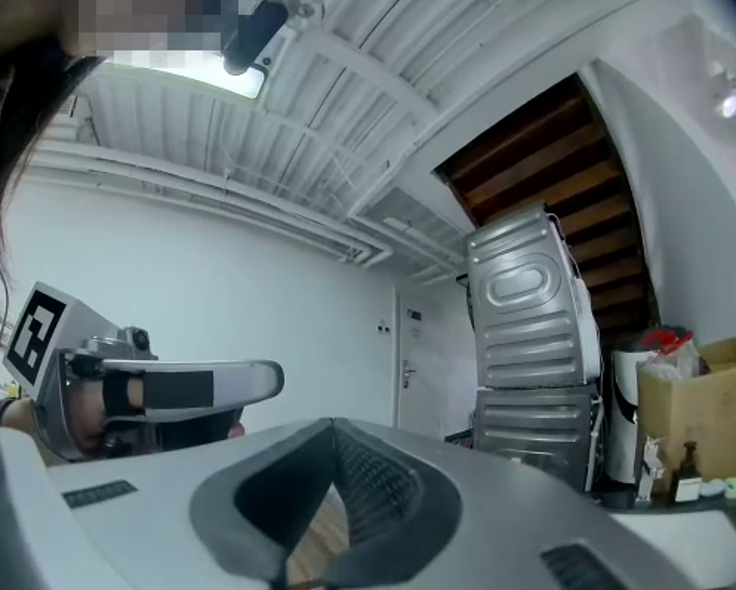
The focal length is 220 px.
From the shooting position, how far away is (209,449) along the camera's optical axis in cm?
5.7

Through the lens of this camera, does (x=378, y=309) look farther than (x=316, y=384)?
Yes

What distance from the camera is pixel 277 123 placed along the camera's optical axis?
52.90 inches

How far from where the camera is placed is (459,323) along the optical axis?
3.476m

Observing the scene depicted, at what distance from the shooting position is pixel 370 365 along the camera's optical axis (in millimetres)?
2328

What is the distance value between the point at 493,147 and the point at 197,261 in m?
2.466

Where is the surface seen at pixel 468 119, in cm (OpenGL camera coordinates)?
(64.0, 107.3, -115.3)

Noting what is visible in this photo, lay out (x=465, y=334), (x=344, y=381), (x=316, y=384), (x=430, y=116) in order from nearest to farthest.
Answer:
(x=430, y=116), (x=316, y=384), (x=344, y=381), (x=465, y=334)

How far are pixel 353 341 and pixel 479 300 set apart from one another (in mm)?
1468

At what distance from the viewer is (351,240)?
7.472 ft

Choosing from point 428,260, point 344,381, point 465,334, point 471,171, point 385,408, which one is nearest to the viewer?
point 471,171

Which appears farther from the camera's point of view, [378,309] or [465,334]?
[465,334]

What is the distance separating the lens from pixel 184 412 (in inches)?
3.08

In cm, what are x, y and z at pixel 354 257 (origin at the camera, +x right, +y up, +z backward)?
(-14.6, 42.7, -250.8)

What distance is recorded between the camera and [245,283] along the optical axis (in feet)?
5.862

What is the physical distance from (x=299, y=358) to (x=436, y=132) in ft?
6.640

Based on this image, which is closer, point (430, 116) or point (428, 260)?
point (430, 116)

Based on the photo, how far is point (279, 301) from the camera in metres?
1.937

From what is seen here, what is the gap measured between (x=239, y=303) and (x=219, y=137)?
1371 mm

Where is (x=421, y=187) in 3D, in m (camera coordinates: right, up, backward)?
(0.438, 0.860, -1.717)

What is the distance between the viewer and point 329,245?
2.378 metres

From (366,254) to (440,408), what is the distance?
2214 mm

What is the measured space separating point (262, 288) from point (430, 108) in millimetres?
1874
